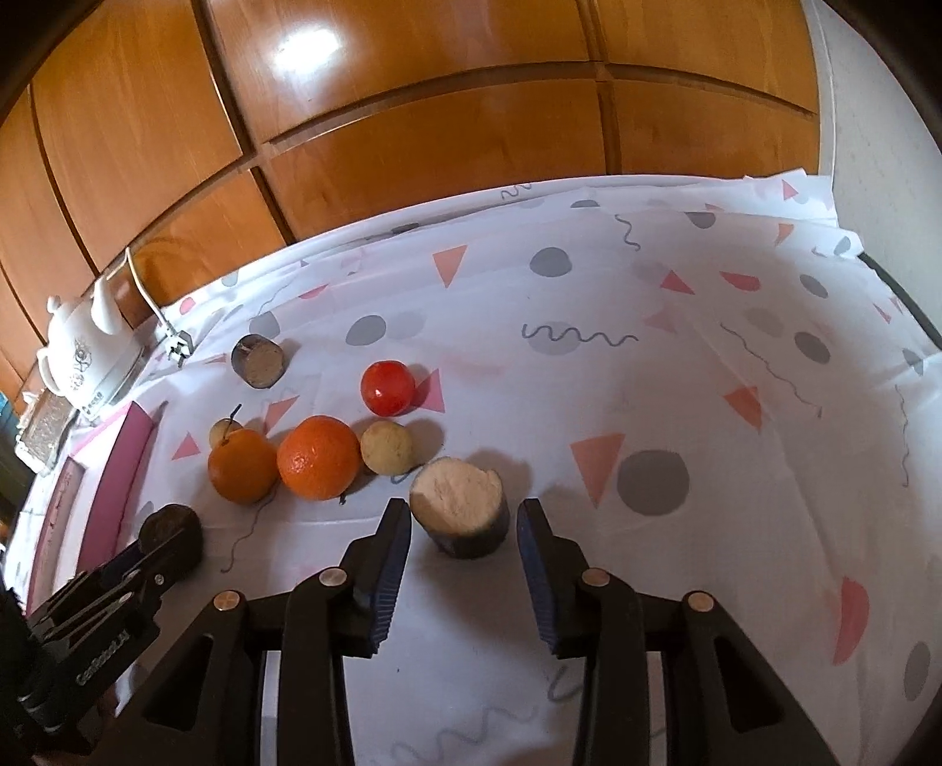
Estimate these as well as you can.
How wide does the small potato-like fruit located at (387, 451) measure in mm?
23 millimeters
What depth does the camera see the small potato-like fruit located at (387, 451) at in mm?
148 millimeters
